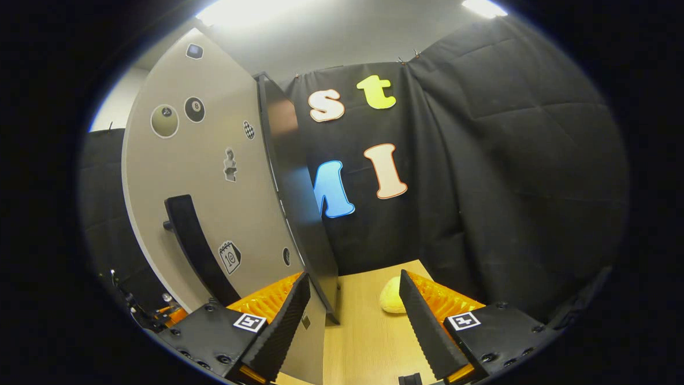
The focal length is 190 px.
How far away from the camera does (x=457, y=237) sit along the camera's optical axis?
29.83 inches

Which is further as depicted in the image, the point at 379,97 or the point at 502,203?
the point at 379,97

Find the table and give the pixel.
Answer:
(358, 344)

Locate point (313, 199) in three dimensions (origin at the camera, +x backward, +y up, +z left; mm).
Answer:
(-681, -30, 104)

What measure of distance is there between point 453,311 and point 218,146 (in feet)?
1.041

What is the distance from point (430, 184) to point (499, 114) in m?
0.510

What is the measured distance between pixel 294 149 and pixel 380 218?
1.846 feet

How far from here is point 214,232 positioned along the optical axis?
6.90 inches

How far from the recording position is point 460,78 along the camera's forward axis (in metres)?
0.561

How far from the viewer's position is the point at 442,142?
2.534 ft

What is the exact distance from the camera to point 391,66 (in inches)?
34.39

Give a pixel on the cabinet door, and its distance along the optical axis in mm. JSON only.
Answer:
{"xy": [214, 182], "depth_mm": 197}

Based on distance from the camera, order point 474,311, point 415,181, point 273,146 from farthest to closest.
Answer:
point 415,181 > point 273,146 > point 474,311

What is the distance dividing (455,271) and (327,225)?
737 millimetres

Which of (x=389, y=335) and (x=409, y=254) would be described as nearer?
(x=389, y=335)

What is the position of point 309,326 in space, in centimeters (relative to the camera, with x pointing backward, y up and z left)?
(-31.5, -34.8, 8.2)

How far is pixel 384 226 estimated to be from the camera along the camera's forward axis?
0.897m

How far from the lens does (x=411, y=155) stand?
2.881 ft

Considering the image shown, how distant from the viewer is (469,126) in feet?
1.995
